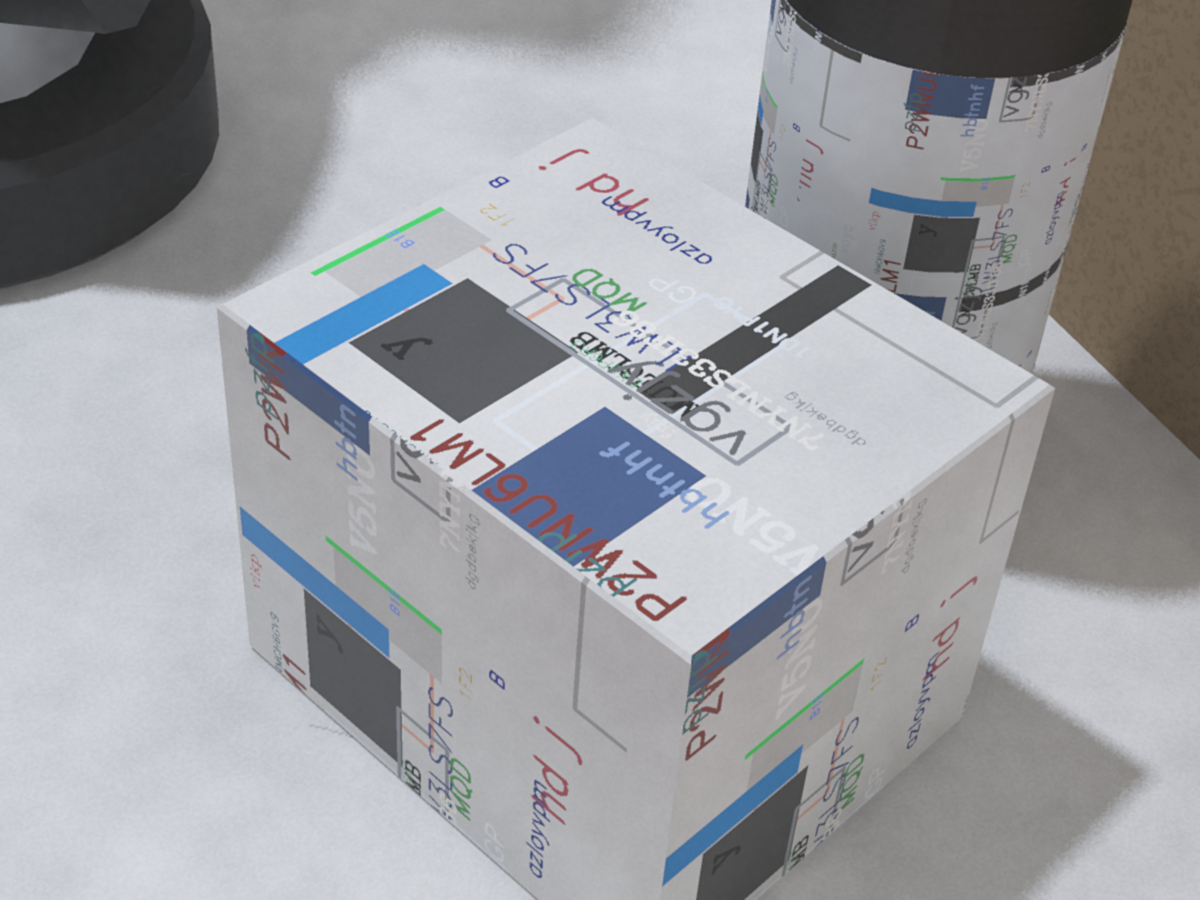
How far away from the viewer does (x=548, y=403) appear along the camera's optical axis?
31.8 cm

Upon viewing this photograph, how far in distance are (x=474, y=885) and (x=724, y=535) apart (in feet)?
0.32

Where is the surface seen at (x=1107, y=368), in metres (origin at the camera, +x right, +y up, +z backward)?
(0.125, 0.020, -0.474)

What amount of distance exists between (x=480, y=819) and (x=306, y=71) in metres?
0.28

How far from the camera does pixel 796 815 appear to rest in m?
0.34

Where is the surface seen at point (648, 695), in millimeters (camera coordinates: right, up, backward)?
(7, -37, -290)

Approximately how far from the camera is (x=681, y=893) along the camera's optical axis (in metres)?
0.32

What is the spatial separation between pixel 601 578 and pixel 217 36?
0.33 metres

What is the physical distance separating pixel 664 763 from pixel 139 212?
0.820 ft

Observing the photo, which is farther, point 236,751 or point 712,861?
point 236,751

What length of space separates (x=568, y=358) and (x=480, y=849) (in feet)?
0.32

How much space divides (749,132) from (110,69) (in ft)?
0.58

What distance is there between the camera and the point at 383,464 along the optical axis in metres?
0.32

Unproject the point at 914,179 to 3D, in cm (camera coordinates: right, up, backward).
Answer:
(5.9, 5.1, -36.0)

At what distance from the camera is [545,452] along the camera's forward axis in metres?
0.31

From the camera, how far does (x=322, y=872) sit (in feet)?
1.16

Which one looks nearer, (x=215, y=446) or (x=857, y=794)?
(x=857, y=794)

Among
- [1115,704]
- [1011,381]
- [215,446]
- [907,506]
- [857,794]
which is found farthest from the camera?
[215,446]

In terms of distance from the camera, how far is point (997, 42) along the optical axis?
0.34 m

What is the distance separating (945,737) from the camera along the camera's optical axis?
0.38m

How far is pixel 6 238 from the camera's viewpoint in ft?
1.51

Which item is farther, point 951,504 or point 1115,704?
point 1115,704

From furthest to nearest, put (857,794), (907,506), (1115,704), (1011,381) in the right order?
(1115,704) > (857,794) > (1011,381) > (907,506)
